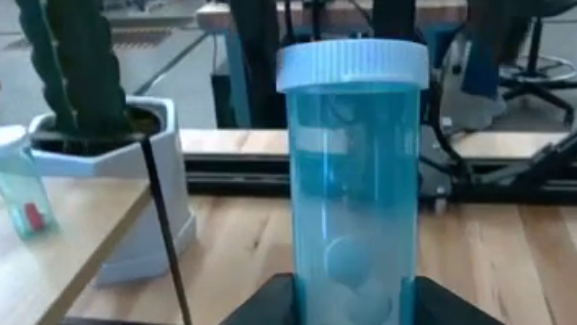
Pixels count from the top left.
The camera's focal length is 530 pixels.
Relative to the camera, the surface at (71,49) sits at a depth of 415 mm.
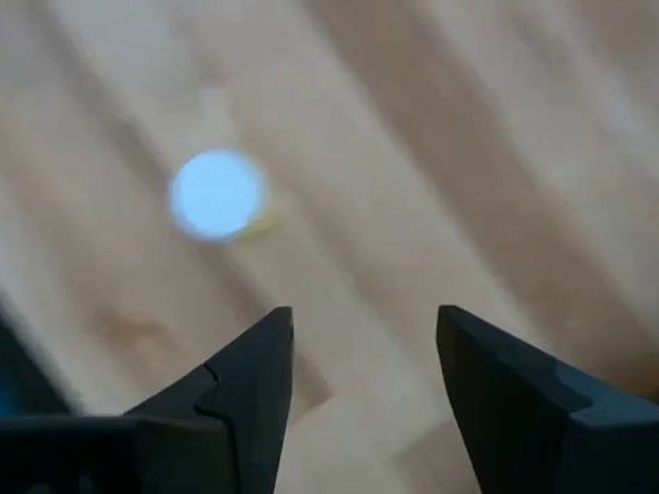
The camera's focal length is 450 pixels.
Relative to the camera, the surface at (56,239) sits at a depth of 202 mm.
